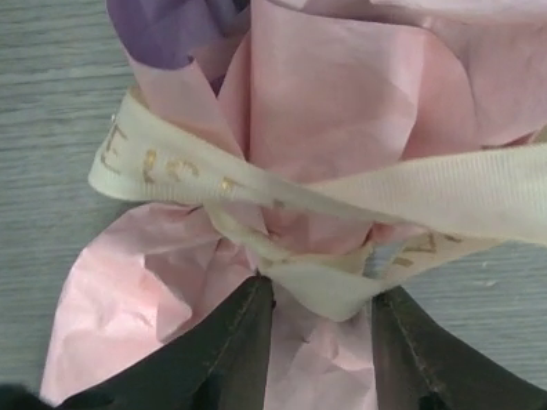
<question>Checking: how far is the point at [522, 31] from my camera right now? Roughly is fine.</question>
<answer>13 cm.</answer>
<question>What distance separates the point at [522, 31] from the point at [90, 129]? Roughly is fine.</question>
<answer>12 cm.</answer>
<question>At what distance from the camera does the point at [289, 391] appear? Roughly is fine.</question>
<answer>16 cm.</answer>
